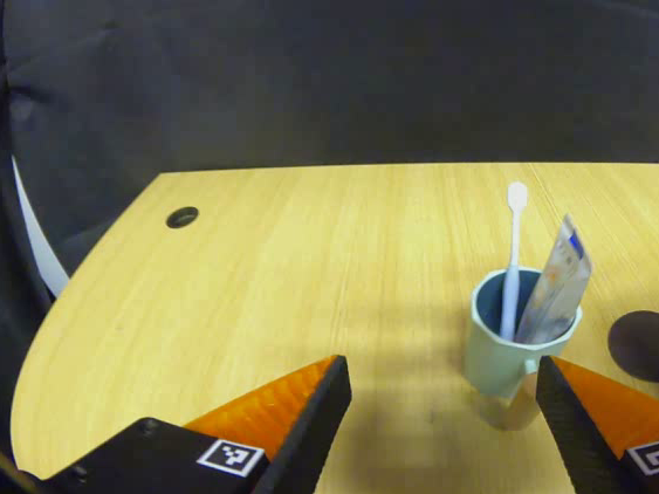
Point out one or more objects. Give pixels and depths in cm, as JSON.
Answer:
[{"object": "worktop", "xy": [350, 266], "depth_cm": 44.3}, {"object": "cup", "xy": [502, 355], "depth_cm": 22.3}]

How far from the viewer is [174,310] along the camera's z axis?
0.426 m

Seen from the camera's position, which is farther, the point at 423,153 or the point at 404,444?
the point at 423,153

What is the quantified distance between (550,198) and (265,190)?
442 millimetres

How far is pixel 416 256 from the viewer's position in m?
0.434

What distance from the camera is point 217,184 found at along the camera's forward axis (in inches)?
24.89

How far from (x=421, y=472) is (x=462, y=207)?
1.256 feet

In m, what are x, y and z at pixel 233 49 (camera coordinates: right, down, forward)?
(-0.165, -0.316, 0.475)

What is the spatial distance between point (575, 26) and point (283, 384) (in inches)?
21.66

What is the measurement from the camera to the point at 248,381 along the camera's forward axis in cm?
34.1

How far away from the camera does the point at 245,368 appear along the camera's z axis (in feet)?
1.162

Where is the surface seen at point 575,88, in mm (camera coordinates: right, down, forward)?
(343, -260, 406)

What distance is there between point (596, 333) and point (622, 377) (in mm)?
64

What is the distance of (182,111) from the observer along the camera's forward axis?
575mm

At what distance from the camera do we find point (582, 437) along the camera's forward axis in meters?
0.078

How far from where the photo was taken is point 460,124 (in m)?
0.506

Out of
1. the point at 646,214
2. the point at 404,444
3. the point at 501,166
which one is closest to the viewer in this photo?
the point at 404,444

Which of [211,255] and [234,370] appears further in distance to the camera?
[211,255]
